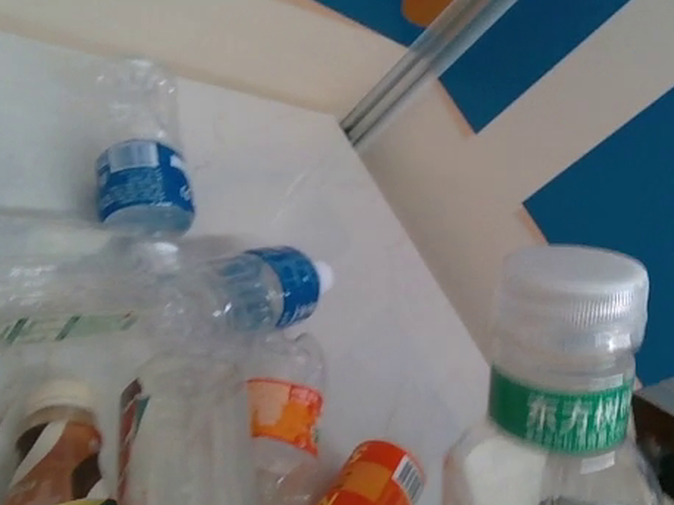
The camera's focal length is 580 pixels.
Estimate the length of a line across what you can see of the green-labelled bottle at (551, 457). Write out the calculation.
Actual size ≈ 5.8 cm
Edge pixels: (449, 453), (643, 461)
Size in pixels = √((643 − 449)² + (461 − 453)²) = 194 px
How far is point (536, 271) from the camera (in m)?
0.152
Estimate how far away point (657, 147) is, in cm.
65.6
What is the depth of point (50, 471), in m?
0.257
